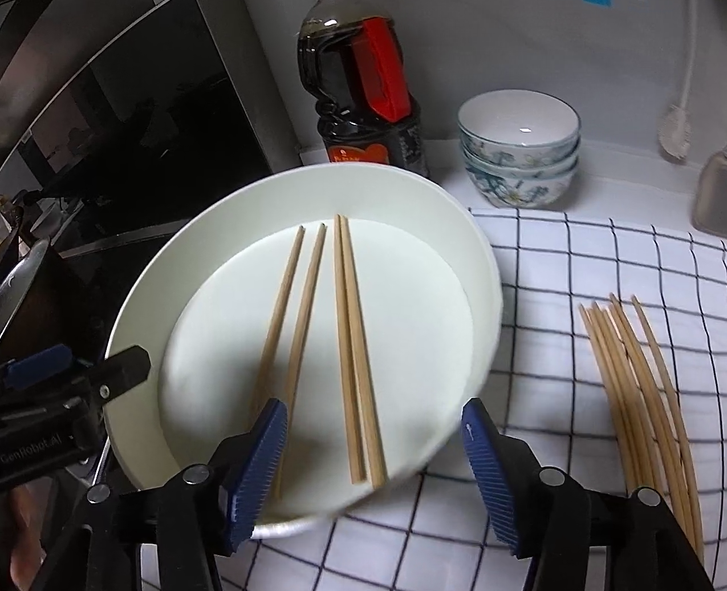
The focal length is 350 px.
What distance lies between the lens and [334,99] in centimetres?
27.3

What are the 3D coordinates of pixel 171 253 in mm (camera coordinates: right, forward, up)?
(-178, 290, 42)

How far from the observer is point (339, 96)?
0.887 feet

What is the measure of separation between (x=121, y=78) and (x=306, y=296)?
0.36 meters

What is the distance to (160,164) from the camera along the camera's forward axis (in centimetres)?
38.3

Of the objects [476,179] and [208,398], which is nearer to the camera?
[208,398]

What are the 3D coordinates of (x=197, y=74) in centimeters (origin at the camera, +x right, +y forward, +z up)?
(-17.0, 27.9, 23.0)

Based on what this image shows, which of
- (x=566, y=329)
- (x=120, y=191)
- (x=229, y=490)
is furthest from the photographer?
(x=120, y=191)

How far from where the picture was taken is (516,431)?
0.652ft

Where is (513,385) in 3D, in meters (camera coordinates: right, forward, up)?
(0.102, 0.218, -0.060)

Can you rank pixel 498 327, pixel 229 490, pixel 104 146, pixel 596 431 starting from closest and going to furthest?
pixel 229 490 → pixel 498 327 → pixel 596 431 → pixel 104 146

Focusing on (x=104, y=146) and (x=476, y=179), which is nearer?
(x=476, y=179)

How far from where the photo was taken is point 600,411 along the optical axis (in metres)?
0.19

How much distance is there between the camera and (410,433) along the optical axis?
7.69 inches

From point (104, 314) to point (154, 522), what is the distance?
0.36 m

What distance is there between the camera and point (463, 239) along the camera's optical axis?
22.5 cm

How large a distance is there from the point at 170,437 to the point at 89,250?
0.57 m

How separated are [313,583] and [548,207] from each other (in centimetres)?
37.6

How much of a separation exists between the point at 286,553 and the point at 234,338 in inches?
6.67

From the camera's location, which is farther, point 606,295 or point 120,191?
point 120,191

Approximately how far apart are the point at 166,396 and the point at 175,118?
0.991ft

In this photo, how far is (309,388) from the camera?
0.749ft

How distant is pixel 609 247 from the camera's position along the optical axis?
10.04 inches
